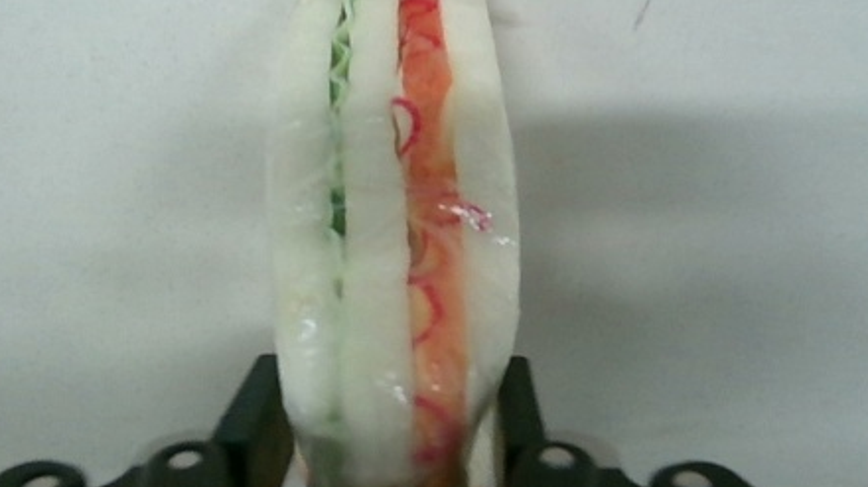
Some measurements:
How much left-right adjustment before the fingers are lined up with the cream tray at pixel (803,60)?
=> Approximately 11.6 centimeters right.
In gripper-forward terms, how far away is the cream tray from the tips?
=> It's 7.2 centimeters.
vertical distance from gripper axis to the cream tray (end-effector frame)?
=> Jog 6.7 centimeters up.
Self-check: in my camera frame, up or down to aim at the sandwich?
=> Up, in the image.
